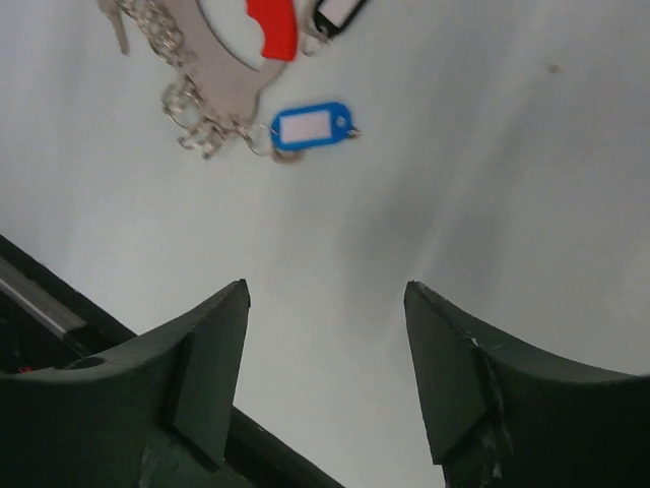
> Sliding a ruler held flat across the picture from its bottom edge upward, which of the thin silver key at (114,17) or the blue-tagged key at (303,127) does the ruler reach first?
the blue-tagged key
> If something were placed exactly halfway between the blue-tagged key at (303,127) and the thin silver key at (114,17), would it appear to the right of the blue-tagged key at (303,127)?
no
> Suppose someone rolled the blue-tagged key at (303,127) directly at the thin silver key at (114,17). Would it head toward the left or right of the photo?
left
